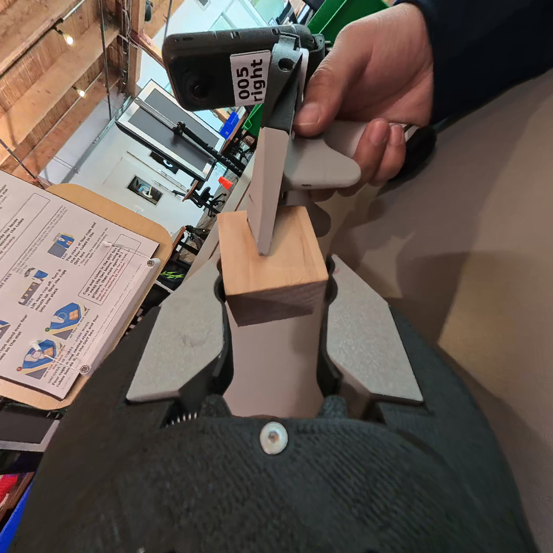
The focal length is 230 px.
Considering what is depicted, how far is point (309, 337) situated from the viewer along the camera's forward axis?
0.189m

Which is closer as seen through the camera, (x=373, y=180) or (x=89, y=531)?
(x=89, y=531)

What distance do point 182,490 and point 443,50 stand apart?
239 millimetres

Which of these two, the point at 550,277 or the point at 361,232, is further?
the point at 361,232

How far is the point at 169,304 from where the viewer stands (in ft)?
0.302

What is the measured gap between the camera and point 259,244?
0.374 ft

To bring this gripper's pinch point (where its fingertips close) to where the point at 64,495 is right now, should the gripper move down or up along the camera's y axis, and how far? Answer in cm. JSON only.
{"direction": "down", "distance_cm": 5.7}

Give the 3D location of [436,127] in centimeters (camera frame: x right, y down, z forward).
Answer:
(13.4, -12.4, 19.4)

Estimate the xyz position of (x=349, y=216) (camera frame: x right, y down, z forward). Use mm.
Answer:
(71, -58, 227)

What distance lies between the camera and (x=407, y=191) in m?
0.185

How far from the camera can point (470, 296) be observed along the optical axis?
4.65 inches

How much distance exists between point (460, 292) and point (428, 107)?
13.8cm

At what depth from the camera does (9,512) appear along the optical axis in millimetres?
1645

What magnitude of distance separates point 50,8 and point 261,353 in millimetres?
5446

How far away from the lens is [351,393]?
2.61 inches

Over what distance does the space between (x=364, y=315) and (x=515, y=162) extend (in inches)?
5.46

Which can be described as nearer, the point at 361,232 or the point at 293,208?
the point at 293,208

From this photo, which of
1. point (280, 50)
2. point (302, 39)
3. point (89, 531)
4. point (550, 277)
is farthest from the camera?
point (302, 39)

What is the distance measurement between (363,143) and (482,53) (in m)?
0.084

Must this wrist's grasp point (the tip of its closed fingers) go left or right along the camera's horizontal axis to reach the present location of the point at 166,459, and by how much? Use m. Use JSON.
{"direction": "left", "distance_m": 0.022}

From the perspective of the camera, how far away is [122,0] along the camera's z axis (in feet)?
13.025

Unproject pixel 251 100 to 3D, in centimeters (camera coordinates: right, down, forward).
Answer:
(-2.2, -15.1, 19.9)

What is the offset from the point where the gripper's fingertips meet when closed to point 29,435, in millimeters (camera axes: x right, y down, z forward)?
(-688, 458, 493)

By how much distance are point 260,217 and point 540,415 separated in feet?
0.440

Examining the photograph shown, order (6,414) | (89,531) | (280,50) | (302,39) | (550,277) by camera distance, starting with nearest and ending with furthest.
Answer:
1. (89,531)
2. (550,277)
3. (280,50)
4. (302,39)
5. (6,414)

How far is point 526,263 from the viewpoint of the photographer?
108mm

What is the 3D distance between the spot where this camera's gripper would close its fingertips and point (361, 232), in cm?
9.3
